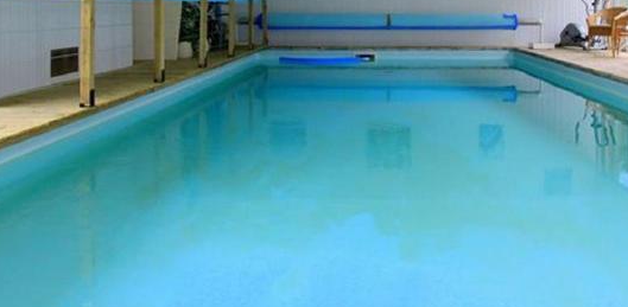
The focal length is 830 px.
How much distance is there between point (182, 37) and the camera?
1150cm

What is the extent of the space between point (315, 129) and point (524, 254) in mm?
3321

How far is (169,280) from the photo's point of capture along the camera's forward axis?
9.23ft

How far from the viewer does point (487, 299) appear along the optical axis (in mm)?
2579

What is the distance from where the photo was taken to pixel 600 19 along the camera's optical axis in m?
12.0

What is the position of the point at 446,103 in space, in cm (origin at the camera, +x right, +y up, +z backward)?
(128, 48, -798)

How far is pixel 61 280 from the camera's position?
2.81m

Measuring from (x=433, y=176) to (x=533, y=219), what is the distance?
1.03 m

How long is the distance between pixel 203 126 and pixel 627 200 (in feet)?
11.6

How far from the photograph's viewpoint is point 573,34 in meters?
13.5

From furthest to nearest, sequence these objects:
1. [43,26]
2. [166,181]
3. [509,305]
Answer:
1. [43,26]
2. [166,181]
3. [509,305]

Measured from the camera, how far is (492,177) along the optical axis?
446 centimetres

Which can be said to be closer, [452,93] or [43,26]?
[43,26]

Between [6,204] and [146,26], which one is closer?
[6,204]

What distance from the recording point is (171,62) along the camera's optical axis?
10218 mm

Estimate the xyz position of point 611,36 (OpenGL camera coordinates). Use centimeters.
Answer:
(390, 153, -1068)

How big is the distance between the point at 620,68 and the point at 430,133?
378cm

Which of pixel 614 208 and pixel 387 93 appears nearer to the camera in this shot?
pixel 614 208

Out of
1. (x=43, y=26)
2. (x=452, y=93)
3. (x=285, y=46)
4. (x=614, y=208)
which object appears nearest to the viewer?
(x=614, y=208)

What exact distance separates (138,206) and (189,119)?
3049mm

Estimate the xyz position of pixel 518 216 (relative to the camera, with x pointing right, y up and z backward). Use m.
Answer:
(0.89, -0.27, -3.61)

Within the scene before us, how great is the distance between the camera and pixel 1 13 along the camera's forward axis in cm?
645

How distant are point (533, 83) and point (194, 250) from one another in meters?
7.53
